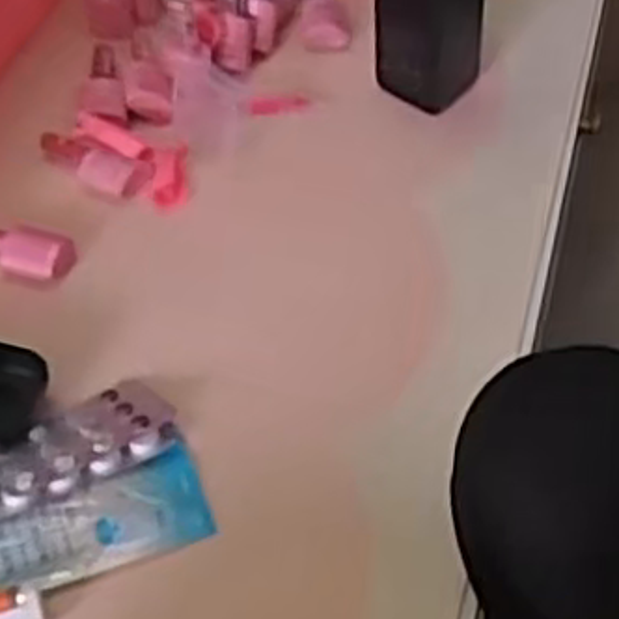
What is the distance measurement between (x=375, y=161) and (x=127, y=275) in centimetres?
17.7

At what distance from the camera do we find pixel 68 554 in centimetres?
60.9

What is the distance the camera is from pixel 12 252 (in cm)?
73.1

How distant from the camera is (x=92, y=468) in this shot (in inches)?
24.90

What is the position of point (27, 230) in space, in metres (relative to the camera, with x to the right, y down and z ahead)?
(-0.162, -0.045, 0.744)

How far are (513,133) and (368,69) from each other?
0.349 feet

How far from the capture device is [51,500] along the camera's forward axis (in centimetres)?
62.3

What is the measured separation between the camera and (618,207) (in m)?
1.408

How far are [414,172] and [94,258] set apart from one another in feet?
0.696

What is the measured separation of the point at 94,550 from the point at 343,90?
364 mm

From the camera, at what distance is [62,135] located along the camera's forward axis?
2.677 ft

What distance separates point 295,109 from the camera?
809 millimetres

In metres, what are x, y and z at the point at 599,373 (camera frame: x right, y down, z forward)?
(0.129, 0.028, 0.537)

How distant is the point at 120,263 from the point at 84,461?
162 mm

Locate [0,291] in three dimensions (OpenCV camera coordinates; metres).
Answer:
(-0.175, -0.009, 0.733)

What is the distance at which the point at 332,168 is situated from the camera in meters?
0.801

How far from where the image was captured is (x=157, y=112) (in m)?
0.817

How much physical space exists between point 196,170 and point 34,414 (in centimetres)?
20.4
